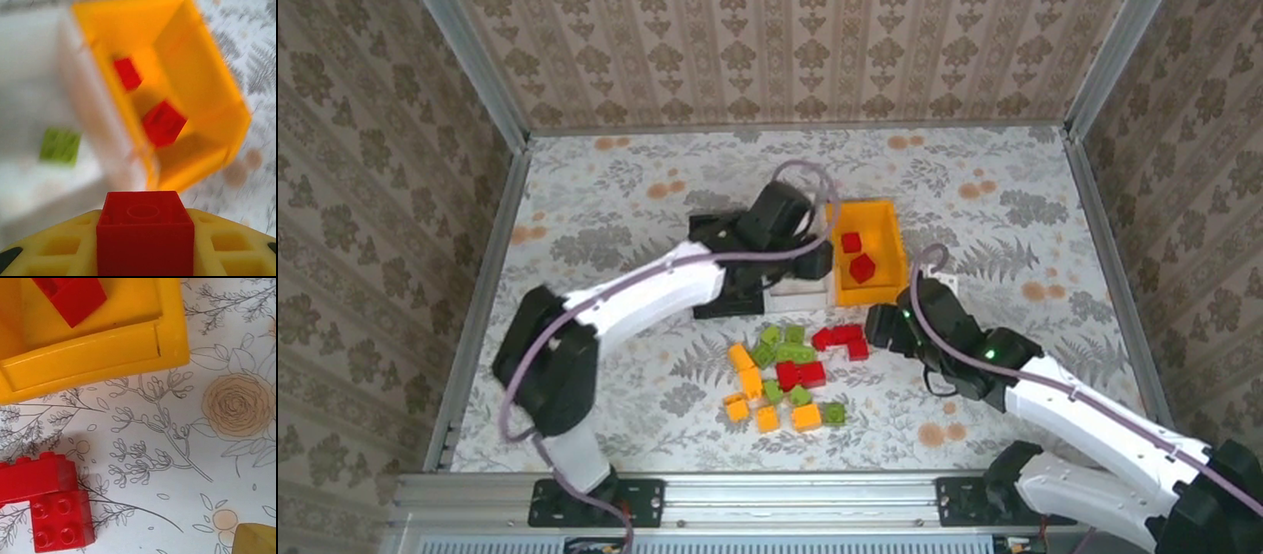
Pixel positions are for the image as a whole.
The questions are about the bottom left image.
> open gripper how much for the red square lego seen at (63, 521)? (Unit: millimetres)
Around 35 mm across.
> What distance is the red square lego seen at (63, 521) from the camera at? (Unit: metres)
0.193 m, roughly.
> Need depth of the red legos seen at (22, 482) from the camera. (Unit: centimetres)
It's about 19.3 cm away.
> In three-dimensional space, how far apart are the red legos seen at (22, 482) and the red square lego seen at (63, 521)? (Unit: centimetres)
My estimate is 3.2 cm.
